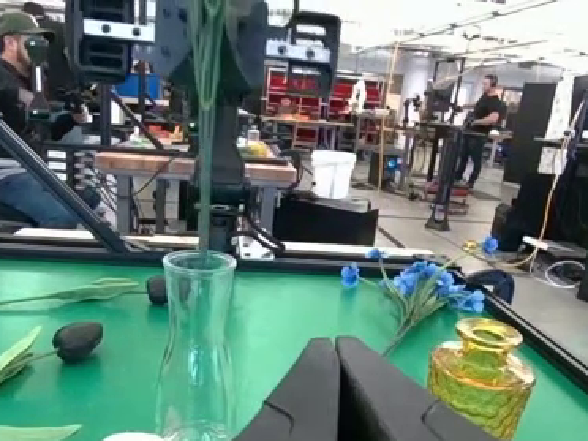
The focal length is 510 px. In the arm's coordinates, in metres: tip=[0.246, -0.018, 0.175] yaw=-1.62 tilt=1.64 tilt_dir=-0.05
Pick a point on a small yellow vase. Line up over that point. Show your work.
Small yellow vase: pixel (478, 376)
Going straight down, the gripper lands: below the image
Gap right in the image ≈ 0.141 m
Gap up in the image ≈ 0.217 m
Image right, in the arm's axes = (cos(yaw), sin(yaw)) = (cos(-1.62), sin(-1.62)) = (-0.049, -0.999)
Image up, in the arm's axes = (-sin(yaw), cos(yaw)) = (0.999, -0.049)
Move = gap right · image right + gap up · image up = 0.141 · (-0.049, -0.999) + 0.217 · (0.999, -0.049) = (0.210, -0.151) m
Target = tip + move = (0.246, -0.018) + (0.210, -0.151) = (0.456, -0.169) m
Length of the move = √(0.210² + (-0.151)²) = 0.259 m
Already lined up (within 0.02 m)? 0.259 ≥ 0.02, so no
